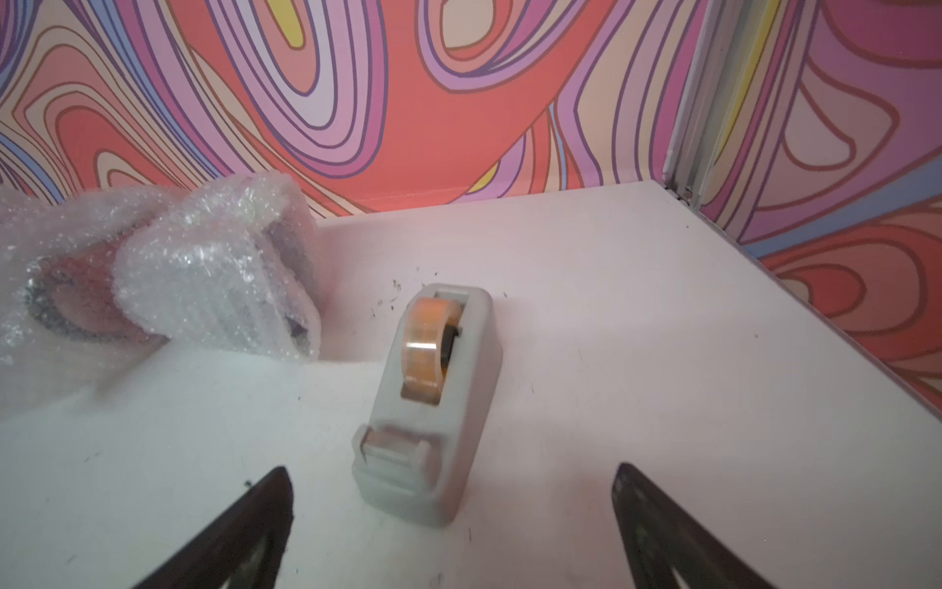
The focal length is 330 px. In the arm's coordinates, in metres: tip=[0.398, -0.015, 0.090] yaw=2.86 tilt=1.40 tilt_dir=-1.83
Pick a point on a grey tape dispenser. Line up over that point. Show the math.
Grey tape dispenser: pixel (433, 403)
Spot straight below the gripper: (477, 578)
Gap right in the picture ~ -0.019 m
Gap up in the picture ~ 0.060 m
Picture right, in the arm's axes = (cos(yaw), sin(yaw)) = (cos(2.86), sin(2.86)) = (-0.961, 0.278)
Picture up, in the arm's axes = (-sin(yaw), cos(yaw)) = (-0.278, -0.961)
Move = gap right * picture right + gap up * picture up = -0.019 * (-0.961, 0.278) + 0.060 * (-0.278, -0.961) = (0.002, -0.063) m
Target = tip + move = (0.398, -0.015) + (0.002, -0.063) = (0.400, -0.078) m
Distance to move = sqrt(0.002**2 + (-0.063)**2) = 0.063 m
Lined up before the move (within 0.02 m)? 0.063 >= 0.02, so no
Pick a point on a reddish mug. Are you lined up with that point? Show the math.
Reddish mug: pixel (76, 301)
Spot straight below the gripper: (477, 578)
Gap right in the picture ~ -0.284 m
Gap up in the picture ~ 0.139 m
Picture right, in the arm's axes = (cos(yaw), sin(yaw)) = (cos(2.86), sin(2.86)) = (-0.961, 0.278)
Picture up, in the arm's axes = (-sin(yaw), cos(yaw)) = (-0.278, -0.961)
Move = gap right * picture right + gap up * picture up = -0.284 * (-0.961, 0.278) + 0.139 * (-0.278, -0.961) = (0.234, -0.213) m
Target = tip + move = (0.398, -0.015) + (0.234, -0.213) = (0.632, -0.228) m
Distance to move = sqrt(0.234**2 + (-0.213)**2) = 0.316 m
Lined up (within 0.02 m)? 0.316 >= 0.02, so no
